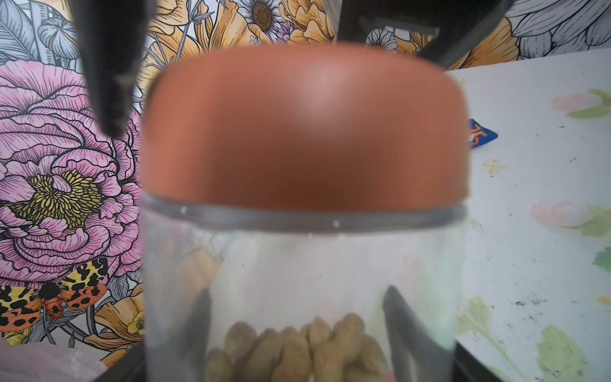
How much distance separates the camera from the point at (x=176, y=252), in centimeters?
=> 8.4 centimeters.
Say the depth of the point at (x=68, y=201). [centimeters]
=> 34.9 centimeters.
How far is the wallpaper seen at (x=66, y=166) from the point at (x=238, y=36), in centimeters?
=> 38.6 centimeters.
Is the brown-lidded jar seen at (x=298, y=255) less than 4 centimeters from the camera?
=> No.
Is the point at (x=379, y=363) further back in the scene than the wallpaper seen at (x=66, y=166)?
=> No.
Can you tell how far the point at (x=238, y=36) is from the camera, in centimeters?
=> 46.7 centimeters.
The point at (x=187, y=277) — depth, in centimeters?
=> 7.1 centimeters.
Distance from camera: which is greater, the point at (x=340, y=267) or the point at (x=127, y=217)?
=> The point at (x=127, y=217).
